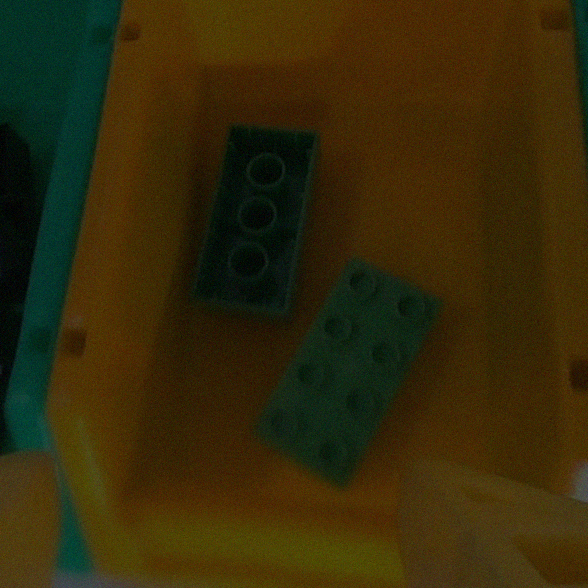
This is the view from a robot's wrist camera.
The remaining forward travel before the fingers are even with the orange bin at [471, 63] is 16.3 centimetres.
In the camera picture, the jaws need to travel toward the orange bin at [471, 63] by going up.
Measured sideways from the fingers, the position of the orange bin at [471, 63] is 8.0 centimetres to the right.
